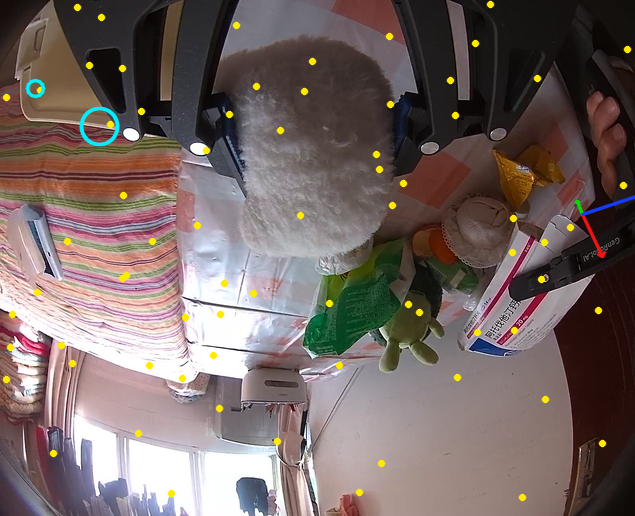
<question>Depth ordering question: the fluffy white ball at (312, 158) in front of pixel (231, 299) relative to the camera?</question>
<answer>yep</answer>
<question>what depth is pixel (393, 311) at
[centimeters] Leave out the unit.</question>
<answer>21.4</answer>
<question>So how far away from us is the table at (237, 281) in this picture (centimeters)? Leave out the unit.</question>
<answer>30.7</answer>
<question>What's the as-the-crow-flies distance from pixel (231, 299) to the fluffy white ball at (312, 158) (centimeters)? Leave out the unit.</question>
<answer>31.4</answer>
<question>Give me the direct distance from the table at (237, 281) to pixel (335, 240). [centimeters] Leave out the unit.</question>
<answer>23.6</answer>
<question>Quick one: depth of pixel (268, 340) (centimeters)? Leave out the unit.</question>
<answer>50.0</answer>
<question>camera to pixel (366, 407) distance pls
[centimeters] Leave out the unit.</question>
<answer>95.2</answer>
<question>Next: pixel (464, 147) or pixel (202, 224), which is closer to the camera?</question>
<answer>pixel (464, 147)</answer>
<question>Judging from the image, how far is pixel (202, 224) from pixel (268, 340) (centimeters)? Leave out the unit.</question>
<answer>35.1</answer>
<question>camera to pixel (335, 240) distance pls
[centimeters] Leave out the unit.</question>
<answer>10.2</answer>
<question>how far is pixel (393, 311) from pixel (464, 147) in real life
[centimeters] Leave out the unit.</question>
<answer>16.2</answer>
